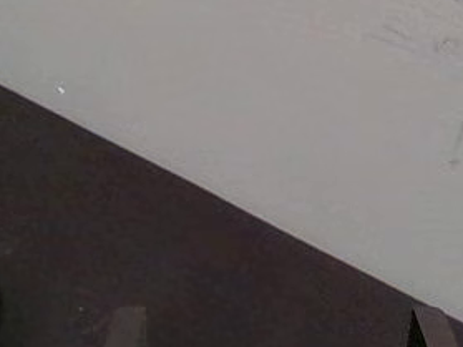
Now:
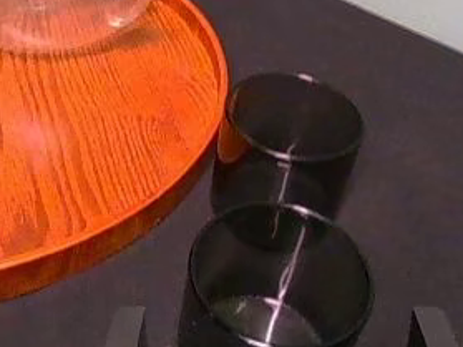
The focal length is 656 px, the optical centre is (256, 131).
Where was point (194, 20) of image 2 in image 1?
out of view
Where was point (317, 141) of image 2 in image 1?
out of view
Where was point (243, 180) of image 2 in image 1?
out of view
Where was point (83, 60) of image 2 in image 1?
out of view
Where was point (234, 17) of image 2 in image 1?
out of view
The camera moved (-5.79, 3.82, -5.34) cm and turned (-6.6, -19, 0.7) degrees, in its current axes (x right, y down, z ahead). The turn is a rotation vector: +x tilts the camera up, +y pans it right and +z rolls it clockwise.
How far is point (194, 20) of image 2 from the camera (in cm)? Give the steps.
In image 1: out of view, so can't triangulate
Depth by eye ≈ 44.0 cm
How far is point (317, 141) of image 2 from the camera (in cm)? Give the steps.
In image 1: out of view, so can't triangulate
Depth by eye ≈ 33.5 cm
